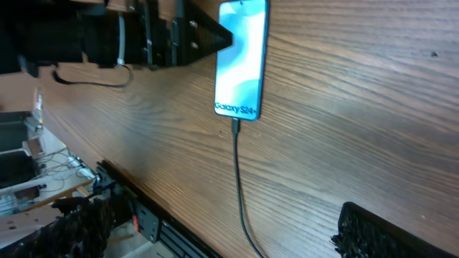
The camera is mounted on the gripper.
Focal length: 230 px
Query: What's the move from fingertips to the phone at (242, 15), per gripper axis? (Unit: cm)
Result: 2 to the right, 8 up, 27 forward
